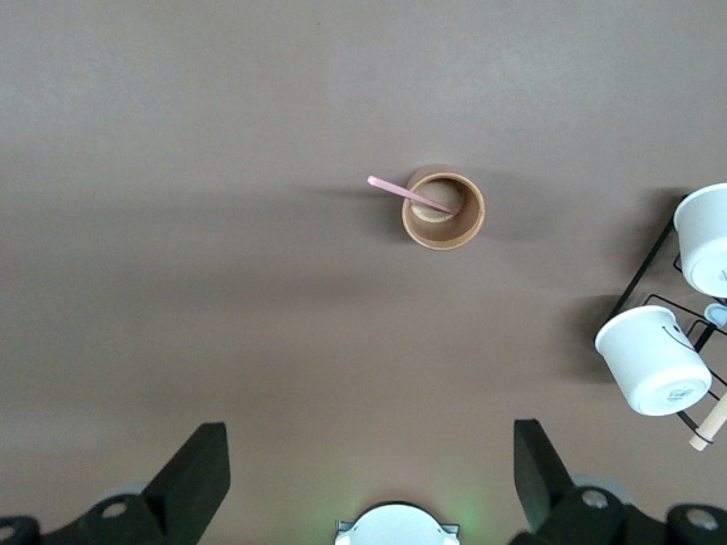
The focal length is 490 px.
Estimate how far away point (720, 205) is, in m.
0.49
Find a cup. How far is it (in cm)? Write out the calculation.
Position in the image: (657, 367)
Edges: (624, 313), (682, 410)
Size in pixels = √((682 − 624)² + (410 − 313)²) = 113 px
Physical size ≈ 11.7 cm
Depth = focal length × physical size ÷ size in pixels = 490 × 11.7 ÷ 113 = 50.7 cm
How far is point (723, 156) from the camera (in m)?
0.59
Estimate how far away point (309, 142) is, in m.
0.59
